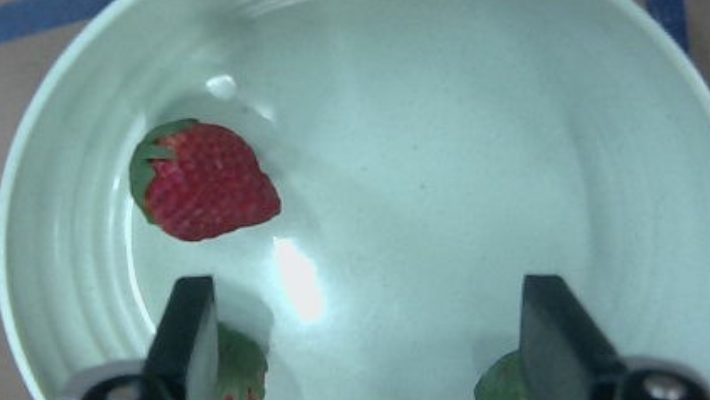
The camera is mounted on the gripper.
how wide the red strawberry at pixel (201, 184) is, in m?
0.031 m
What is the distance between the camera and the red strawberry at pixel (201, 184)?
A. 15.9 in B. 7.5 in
B
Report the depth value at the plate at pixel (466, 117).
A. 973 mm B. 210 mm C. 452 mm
B
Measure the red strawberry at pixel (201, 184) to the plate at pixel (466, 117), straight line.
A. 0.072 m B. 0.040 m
A
